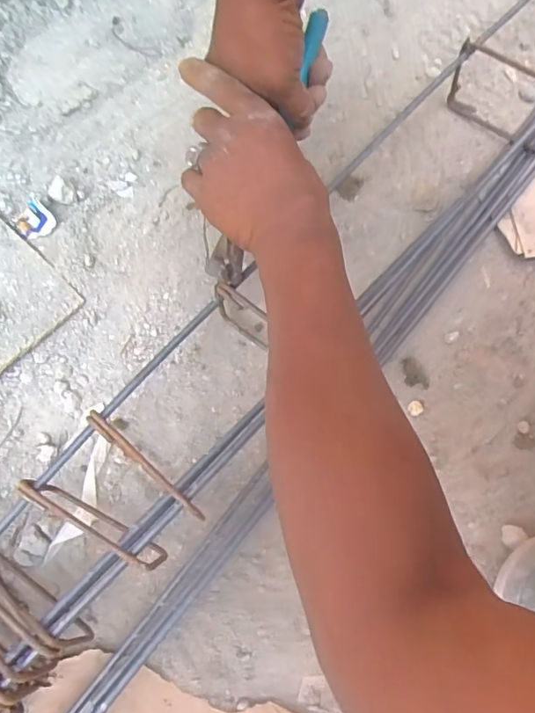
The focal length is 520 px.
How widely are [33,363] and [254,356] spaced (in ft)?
0.637

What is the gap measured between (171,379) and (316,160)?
254mm

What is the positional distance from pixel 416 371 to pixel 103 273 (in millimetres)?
295

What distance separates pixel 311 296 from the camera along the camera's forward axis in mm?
282

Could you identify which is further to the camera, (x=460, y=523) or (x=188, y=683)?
(x=460, y=523)

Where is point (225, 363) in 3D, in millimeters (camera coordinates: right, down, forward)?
(-37, 6, 465)

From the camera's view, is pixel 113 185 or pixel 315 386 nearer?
pixel 315 386

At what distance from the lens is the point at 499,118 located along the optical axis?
0.530 m

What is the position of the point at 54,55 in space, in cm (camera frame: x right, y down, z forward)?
(-22.2, -31.4, 54.8)

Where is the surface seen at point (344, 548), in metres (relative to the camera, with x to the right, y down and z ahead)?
(0.031, 0.077, 0.209)

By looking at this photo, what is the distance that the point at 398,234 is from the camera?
48.9 cm

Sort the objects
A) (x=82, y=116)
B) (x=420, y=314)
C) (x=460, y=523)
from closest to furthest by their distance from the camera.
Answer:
(x=460, y=523) → (x=420, y=314) → (x=82, y=116)

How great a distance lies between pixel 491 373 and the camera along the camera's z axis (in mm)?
459

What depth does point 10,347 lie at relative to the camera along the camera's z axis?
0.448m

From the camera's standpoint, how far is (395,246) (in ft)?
1.602

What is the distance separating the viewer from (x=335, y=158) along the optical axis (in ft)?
1.667

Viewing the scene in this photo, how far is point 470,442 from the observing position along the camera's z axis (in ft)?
1.465

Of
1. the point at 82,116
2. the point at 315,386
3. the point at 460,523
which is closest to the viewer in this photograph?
the point at 315,386

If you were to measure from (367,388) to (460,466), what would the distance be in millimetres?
232

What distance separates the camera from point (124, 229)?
1.618 feet

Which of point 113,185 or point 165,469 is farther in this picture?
point 113,185

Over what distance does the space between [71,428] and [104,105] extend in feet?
1.066

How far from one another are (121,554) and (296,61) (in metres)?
0.340
